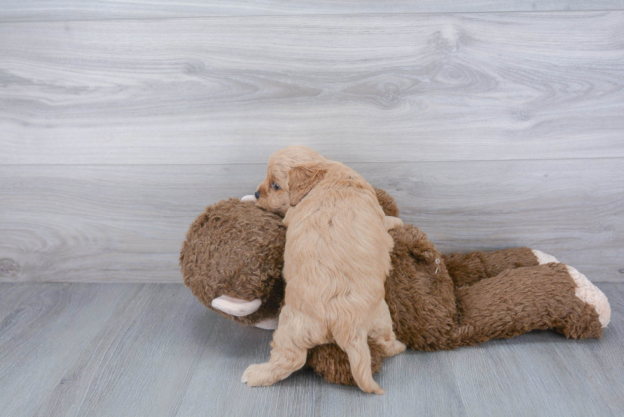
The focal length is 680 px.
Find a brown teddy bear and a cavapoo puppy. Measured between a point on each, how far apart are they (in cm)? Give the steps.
Brown teddy bear: pixel (412, 284), depth ≈ 93.4 cm
Cavapoo puppy: pixel (328, 264), depth ≈ 82.7 cm
Gap in the image plane ≈ 12.4 cm
Depth gap = 93.4 - 82.7 = 10.7 cm
Total distance = sqrt(gap in the image plane^2 + depth gap^2) = sqrt(12.4^2 + 10.7^2) = 16.4 cm
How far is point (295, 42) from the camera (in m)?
1.02
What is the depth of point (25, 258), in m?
1.18
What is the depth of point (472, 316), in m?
0.94
